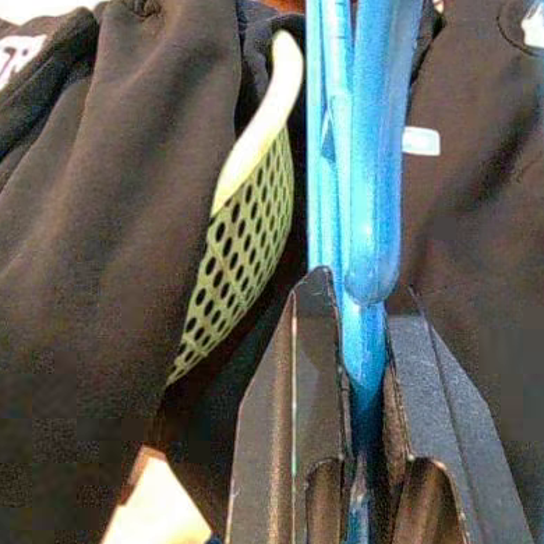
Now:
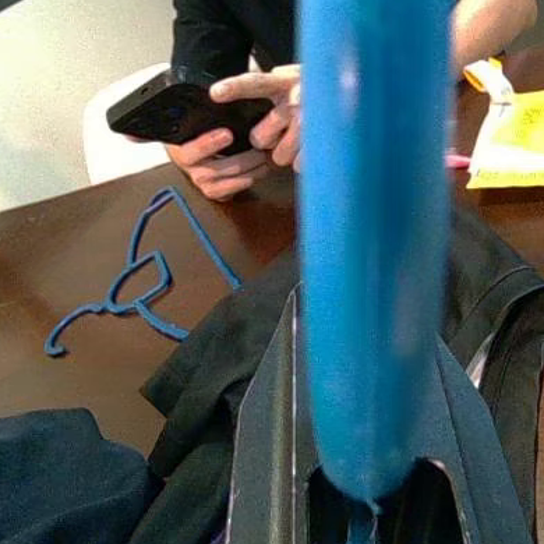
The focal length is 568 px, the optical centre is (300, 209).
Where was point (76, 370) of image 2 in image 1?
hidden
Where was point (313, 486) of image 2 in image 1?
on the gripper
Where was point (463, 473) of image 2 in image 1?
on the gripper
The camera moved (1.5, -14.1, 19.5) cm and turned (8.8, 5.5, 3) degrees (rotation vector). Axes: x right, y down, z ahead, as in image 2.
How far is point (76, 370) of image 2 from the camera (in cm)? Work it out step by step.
In image 1: hidden, so can't triangulate
Depth ≈ 46.9 cm
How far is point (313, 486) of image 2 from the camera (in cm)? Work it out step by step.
In image 1: it moves with the camera, so can't triangulate
Depth ≈ 6.4 cm
